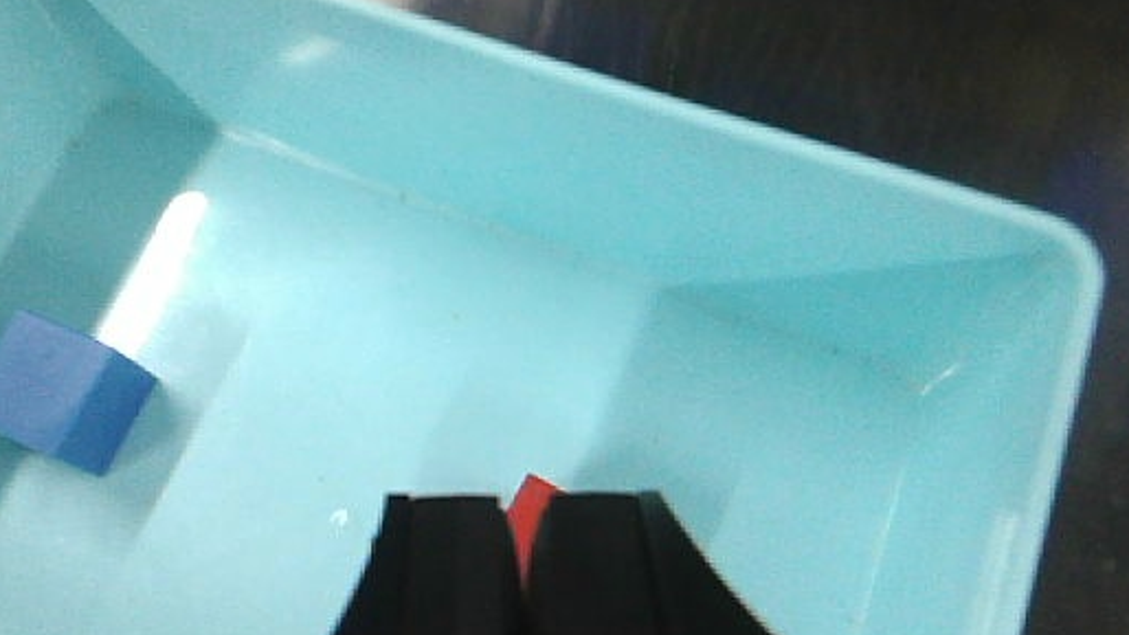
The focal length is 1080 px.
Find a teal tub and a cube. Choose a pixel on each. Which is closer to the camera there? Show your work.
Teal tub: at (405, 253), depth ≈ 36.7 cm
Cube: at (49, 387), depth ≈ 31.1 cm
Comparison: 31.1 < 36.7
Closer: cube
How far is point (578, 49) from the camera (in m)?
0.40
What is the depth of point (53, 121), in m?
0.35
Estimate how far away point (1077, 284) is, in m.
0.25
